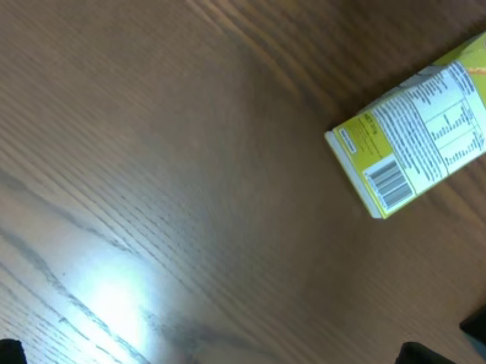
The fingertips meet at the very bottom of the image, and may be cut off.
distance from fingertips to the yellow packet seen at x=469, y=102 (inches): 11.7
